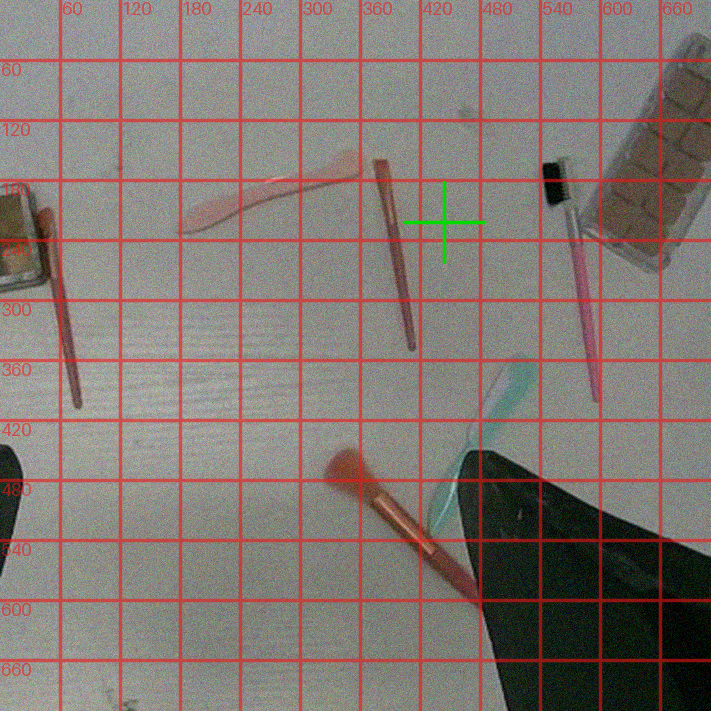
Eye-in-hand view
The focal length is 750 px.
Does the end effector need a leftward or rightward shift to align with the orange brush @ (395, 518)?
right
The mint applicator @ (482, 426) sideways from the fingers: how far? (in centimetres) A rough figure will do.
right by 12
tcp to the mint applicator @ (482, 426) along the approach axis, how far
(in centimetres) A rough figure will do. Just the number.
15
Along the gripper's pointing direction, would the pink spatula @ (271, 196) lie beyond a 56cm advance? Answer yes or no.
No
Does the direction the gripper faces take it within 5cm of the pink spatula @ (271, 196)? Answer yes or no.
No
